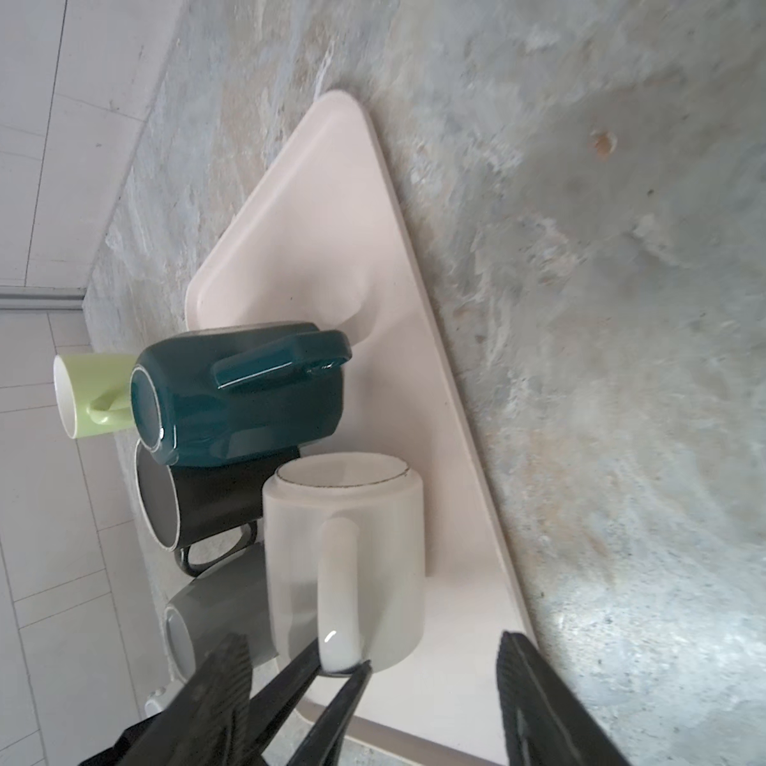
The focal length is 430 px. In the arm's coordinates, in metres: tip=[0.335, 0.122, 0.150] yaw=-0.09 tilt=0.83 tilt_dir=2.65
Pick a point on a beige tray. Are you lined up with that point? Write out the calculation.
Beige tray: at (310, 256)
Spot straight below the gripper: (599, 489)
Offset right in the picture ≈ -0.197 m
Offset up in the picture ≈ 0.112 m
Picture right, in the arm's axes = (cos(yaw), sin(yaw)) = (cos(-0.09), sin(-0.09)) = (0.996, -0.090)
Picture up, in the arm's axes = (-sin(yaw), cos(yaw)) = (0.090, 0.996)
Move = offset right * picture right + offset up * picture up = -0.197 * (0.996, -0.090) + 0.112 * (0.090, 0.996) = (-0.186, 0.129) m
Target = tip + move = (0.335, 0.122) + (-0.186, 0.129) = (0.149, 0.251) m
Length of the move = sqrt((-0.186)^2 + 0.129^2) = 0.226 m
Lined up (within 0.02 m)? 0.226 >= 0.02, so no
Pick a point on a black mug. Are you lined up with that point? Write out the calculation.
Black mug: at (195, 501)
Spot straight below the gripper: (599, 489)
Offset right in the picture ≈ -0.214 m
Offset up in the picture ≈ -0.039 m
Picture right, in the arm's axes = (cos(yaw), sin(yaw)) = (cos(-0.09), sin(-0.09)) = (0.996, -0.090)
Picture up, in the arm's axes = (-sin(yaw), cos(yaw)) = (0.090, 0.996)
Move = offset right * picture right + offset up * picture up = -0.214 * (0.996, -0.090) + (-0.039) * (0.090, 0.996) = (-0.217, -0.020) m
Target = tip + move = (0.335, 0.122) + (-0.217, -0.020) = (0.118, 0.102) m
Length of the move = sqrt((-0.217)^2 + (-0.020)^2) = 0.218 m
Lined up (within 0.02 m)? 0.218 >= 0.02, so no
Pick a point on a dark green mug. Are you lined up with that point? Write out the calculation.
Dark green mug: at (233, 392)
Spot straight below the gripper: (599, 489)
Offset right in the picture ≈ -0.161 m
Offset up in the picture ≈ 0.033 m
Picture right, in the arm's axes = (cos(yaw), sin(yaw)) = (cos(-0.09), sin(-0.09)) = (0.996, -0.090)
Picture up, in the arm's axes = (-sin(yaw), cos(yaw)) = (0.090, 0.996)
Move = offset right * picture right + offset up * picture up = -0.161 * (0.996, -0.090) + 0.033 * (0.090, 0.996) = (-0.157, 0.047) m
Target = tip + move = (0.335, 0.122) + (-0.157, 0.047) = (0.178, 0.169) m
Length of the move = sqrt((-0.157)^2 + 0.047^2) = 0.164 m
Lined up (within 0.02 m)? 0.164 >= 0.02, so no
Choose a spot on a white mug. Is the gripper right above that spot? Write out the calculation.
White mug: at (344, 501)
Spot straight below the gripper: (599, 489)
Offset right in the picture ≈ -0.082 m
Offset up in the picture ≈ -0.006 m
Picture right, in the arm's axes = (cos(yaw), sin(yaw)) = (cos(-0.09), sin(-0.09)) = (0.996, -0.090)
Picture up, in the arm's axes = (-sin(yaw), cos(yaw)) = (0.090, 0.996)
Move = offset right * picture right + offset up * picture up = -0.082 * (0.996, -0.090) + (-0.006) * (0.090, 0.996) = (-0.082, 0.001) m
Target = tip + move = (0.335, 0.122) + (-0.082, 0.001) = (0.253, 0.123) m
Length of the move = sqrt((-0.082)^2 + 0.001^2) = 0.082 m
Lined up (within 0.02 m)? 0.082 >= 0.02, so no
